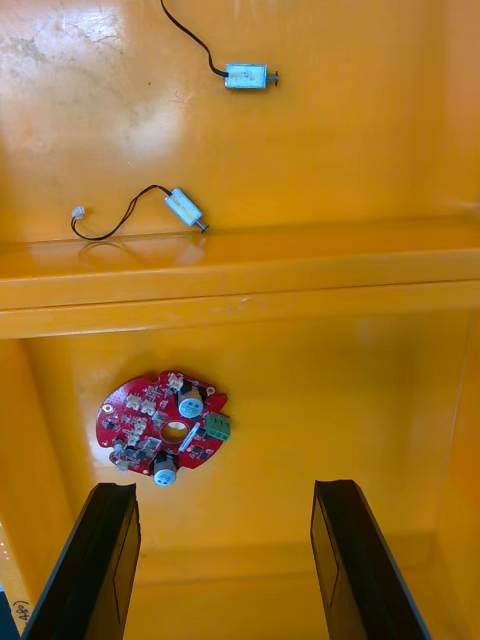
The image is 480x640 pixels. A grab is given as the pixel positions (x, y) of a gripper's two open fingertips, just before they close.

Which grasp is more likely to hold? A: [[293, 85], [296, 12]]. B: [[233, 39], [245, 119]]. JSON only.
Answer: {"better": "B", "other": "misses"}

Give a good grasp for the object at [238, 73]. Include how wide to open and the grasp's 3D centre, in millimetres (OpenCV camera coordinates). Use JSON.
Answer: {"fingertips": [[245, 112], [247, 43]], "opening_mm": 32, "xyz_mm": [9, -123, 207]}

